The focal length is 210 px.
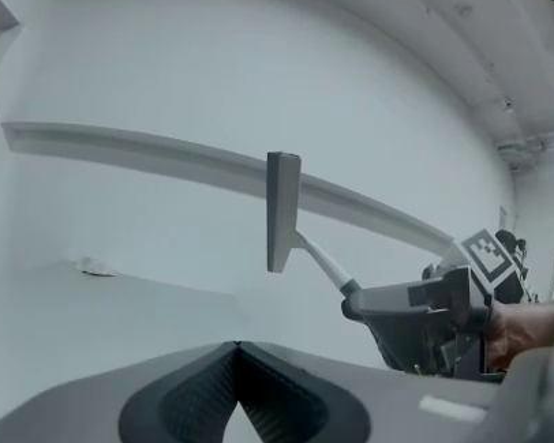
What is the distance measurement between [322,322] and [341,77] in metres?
1.63

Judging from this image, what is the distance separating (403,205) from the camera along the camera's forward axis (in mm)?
1384

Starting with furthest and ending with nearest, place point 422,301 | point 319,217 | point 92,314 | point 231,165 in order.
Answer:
point 319,217 > point 231,165 > point 92,314 > point 422,301

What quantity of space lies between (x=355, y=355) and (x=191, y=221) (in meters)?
1.53

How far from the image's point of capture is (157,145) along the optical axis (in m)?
0.97

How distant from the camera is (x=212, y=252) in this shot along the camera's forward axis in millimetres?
1070

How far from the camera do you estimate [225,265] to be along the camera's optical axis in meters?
1.09

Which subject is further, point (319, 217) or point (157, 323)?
point (319, 217)

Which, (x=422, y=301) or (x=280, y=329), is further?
(x=280, y=329)

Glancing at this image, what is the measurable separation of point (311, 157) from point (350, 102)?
1.716ft

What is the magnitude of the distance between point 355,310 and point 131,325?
2.066 feet

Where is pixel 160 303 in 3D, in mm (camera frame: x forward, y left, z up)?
(706, 465, -329)

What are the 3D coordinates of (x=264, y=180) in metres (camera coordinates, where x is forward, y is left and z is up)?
(1.188, 0.071, 0.236)

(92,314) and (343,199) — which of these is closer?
(92,314)

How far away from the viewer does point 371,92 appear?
1.35m

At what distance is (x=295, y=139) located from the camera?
110.9 cm

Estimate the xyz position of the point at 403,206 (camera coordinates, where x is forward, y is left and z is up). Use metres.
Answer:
(1.384, -0.880, 0.117)

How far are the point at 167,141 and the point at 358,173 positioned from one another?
1.08 m

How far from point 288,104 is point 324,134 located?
0.26 m

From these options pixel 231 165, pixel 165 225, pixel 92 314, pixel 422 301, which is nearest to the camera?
pixel 422 301

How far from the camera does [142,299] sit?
68.6cm

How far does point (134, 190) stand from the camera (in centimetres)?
94.3

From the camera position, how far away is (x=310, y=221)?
127.6 cm
